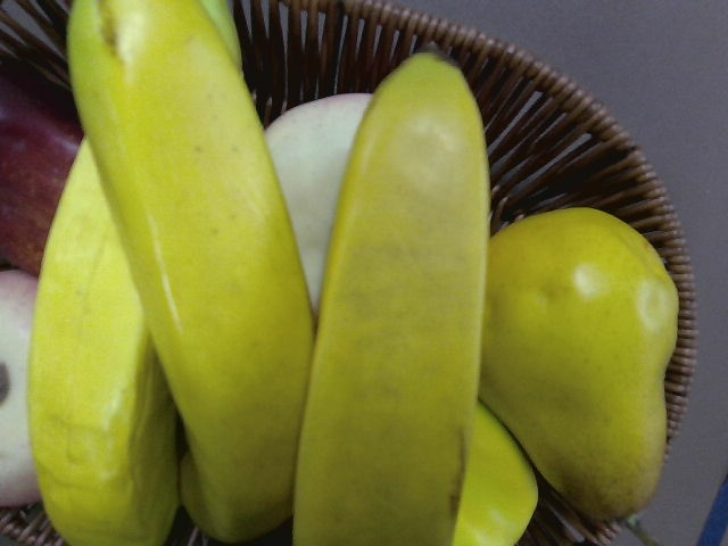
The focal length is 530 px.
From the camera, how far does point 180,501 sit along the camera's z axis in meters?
0.171

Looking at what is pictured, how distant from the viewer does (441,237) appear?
11.2 cm

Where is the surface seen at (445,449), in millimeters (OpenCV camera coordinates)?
(18, 40, 116)

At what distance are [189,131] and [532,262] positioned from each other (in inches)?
3.89

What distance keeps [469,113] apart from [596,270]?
6.2cm

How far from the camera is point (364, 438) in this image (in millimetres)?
117

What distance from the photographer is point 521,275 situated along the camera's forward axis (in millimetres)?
152

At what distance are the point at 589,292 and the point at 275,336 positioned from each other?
8.6 cm

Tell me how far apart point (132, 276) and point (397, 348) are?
0.216 feet

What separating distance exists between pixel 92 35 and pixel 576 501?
0.588ft

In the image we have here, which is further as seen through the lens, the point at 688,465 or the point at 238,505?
the point at 688,465

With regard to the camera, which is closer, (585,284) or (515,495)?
(585,284)

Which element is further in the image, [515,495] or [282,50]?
[282,50]

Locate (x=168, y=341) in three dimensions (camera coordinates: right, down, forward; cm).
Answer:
(-4.4, 1.6, 11.9)

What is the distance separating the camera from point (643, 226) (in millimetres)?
181

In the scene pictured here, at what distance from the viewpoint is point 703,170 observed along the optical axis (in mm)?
216

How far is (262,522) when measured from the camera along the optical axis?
0.147 meters

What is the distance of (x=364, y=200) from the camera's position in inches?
4.44

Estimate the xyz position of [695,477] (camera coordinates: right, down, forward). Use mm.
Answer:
(149, 93, 236)

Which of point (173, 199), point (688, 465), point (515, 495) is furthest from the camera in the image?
point (688, 465)

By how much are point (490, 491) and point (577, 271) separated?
2.95 inches

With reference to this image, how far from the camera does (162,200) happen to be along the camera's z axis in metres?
0.107

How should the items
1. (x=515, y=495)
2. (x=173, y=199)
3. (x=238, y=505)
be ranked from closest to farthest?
(x=173, y=199) < (x=238, y=505) < (x=515, y=495)
